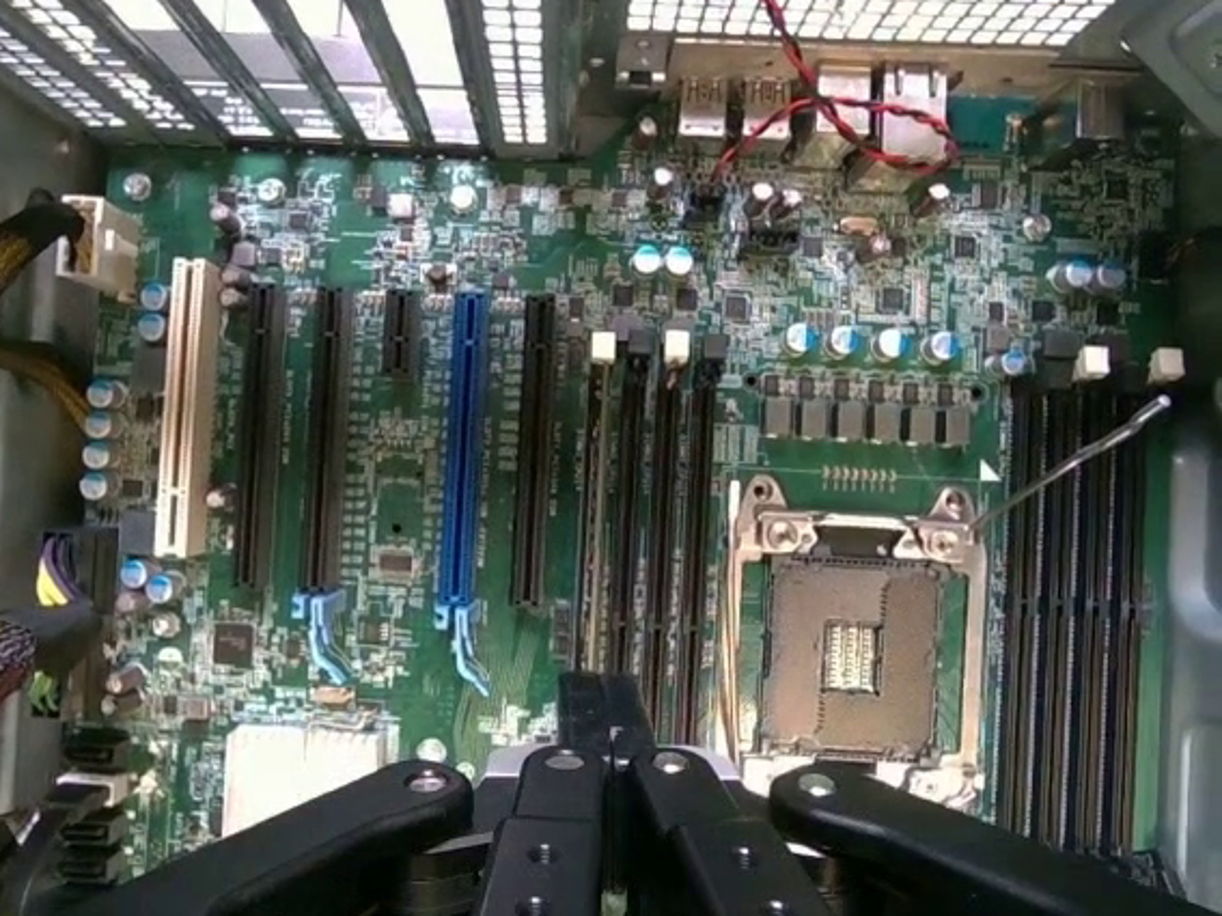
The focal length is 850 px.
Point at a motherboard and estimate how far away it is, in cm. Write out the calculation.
Location: (453, 434)
Edges: (86, 495), (1165, 470)
Apparent span = sqrt((1165 - 86)**2 + (495 - 470)**2) = 1079 px
Real span ~ 31.7 cm
Depth = focal length * real span / apparent span = 850 * 31.7 / 1079 = 25.0 cm
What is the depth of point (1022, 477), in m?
0.242
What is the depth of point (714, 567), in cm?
24.9
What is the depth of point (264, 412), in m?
0.250
